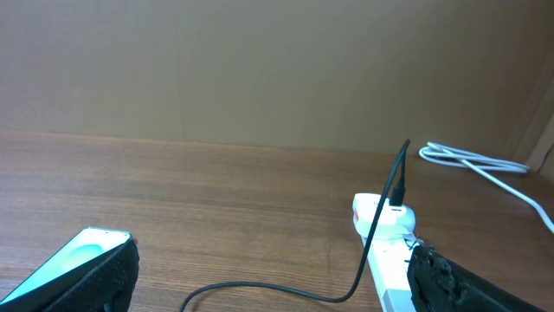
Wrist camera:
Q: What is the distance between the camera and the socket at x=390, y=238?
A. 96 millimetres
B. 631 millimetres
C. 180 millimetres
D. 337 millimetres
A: D. 337 millimetres
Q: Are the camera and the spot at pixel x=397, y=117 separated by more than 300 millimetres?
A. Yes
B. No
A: A. Yes
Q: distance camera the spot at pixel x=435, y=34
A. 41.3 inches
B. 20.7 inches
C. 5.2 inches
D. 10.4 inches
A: B. 20.7 inches
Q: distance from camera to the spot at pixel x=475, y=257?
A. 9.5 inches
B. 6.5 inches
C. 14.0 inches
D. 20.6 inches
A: C. 14.0 inches
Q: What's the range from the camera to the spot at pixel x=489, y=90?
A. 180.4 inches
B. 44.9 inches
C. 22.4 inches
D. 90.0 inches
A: C. 22.4 inches
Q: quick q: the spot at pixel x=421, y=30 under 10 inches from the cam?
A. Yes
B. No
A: B. No
